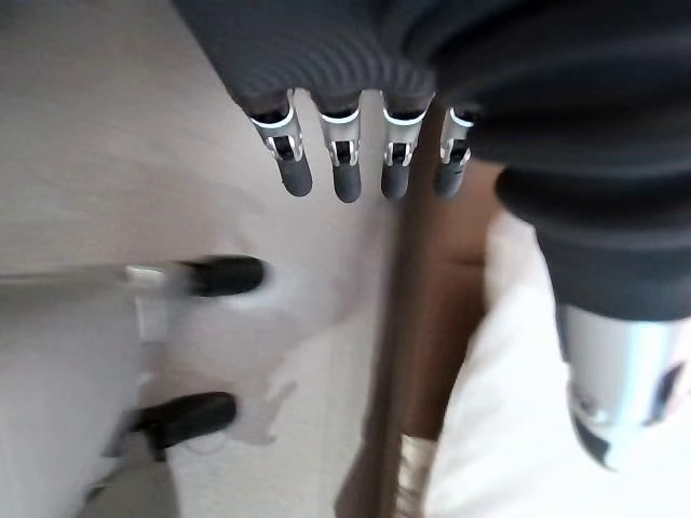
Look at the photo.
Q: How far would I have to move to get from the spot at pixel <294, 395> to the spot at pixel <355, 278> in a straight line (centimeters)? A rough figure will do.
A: 26
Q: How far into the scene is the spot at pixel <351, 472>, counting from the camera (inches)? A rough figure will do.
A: 27
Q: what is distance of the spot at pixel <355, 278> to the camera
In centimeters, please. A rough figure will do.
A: 67
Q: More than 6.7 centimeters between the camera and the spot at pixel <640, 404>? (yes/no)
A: yes
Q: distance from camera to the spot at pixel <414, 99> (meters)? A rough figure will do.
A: 0.11
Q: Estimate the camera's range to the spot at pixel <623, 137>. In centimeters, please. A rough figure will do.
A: 7
